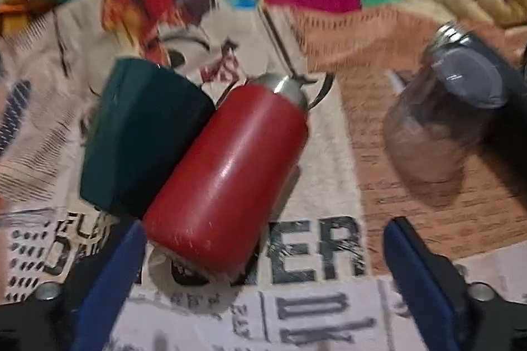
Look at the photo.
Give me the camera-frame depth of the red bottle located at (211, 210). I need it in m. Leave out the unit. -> 0.165
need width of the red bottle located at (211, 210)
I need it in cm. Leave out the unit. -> 5.6
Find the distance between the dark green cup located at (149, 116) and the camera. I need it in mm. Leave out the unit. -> 183
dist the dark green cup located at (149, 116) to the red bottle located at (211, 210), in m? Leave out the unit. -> 0.062
